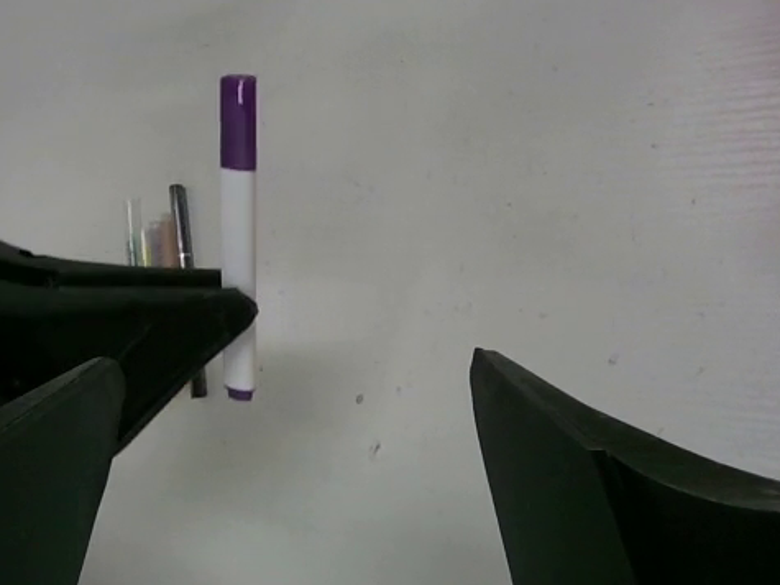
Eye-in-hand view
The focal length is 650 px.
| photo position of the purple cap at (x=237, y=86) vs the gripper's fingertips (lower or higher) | higher |
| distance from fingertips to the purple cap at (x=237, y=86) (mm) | 102 |
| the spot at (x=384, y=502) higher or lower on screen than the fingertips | lower |
